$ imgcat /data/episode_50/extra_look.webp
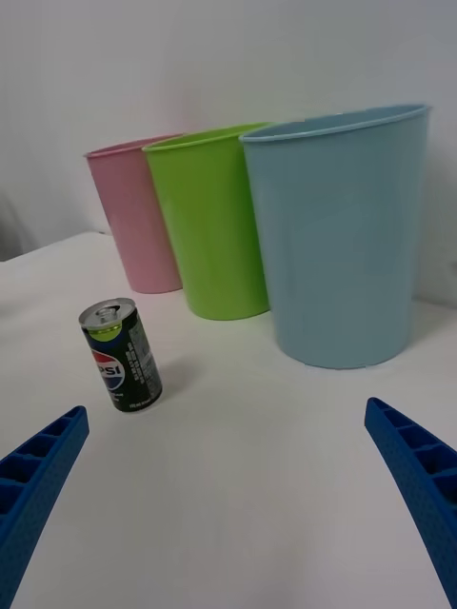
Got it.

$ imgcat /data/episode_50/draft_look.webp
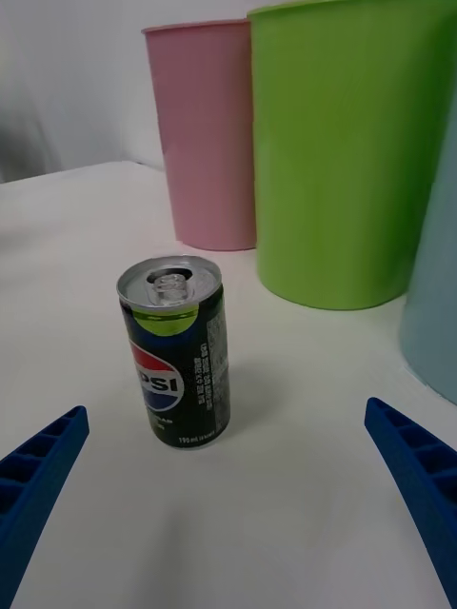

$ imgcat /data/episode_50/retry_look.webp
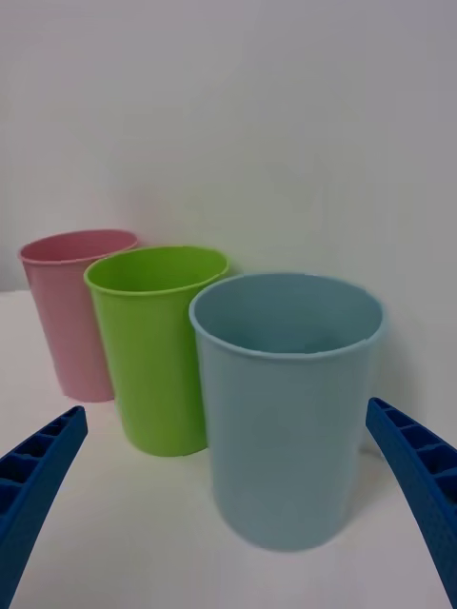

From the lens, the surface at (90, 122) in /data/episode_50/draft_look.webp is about 99 centimeters away.
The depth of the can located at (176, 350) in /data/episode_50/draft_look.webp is 18 centimeters.
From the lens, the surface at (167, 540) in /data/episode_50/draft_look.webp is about 18 centimeters away.
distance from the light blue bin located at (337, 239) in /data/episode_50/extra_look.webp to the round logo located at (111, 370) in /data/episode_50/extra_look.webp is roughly 23 centimeters
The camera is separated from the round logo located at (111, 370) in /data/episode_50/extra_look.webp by 34 centimeters.
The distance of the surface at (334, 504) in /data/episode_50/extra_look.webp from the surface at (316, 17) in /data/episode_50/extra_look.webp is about 47 centimeters.
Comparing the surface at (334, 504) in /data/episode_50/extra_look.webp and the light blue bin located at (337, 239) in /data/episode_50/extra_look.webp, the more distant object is the light blue bin located at (337, 239) in /data/episode_50/extra_look.webp.
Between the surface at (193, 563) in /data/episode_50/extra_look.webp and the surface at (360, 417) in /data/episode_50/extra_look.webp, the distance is 17 centimeters.
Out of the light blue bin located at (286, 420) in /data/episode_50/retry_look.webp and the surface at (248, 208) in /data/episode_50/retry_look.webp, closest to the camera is the light blue bin located at (286, 420) in /data/episode_50/retry_look.webp.
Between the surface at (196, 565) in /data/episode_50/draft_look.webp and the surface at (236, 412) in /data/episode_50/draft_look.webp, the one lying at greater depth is the surface at (236, 412) in /data/episode_50/draft_look.webp.
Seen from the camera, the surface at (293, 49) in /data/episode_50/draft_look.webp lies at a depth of 25 centimeters.
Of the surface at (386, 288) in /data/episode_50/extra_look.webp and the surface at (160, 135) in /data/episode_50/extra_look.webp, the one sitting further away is the surface at (160, 135) in /data/episode_50/extra_look.webp.
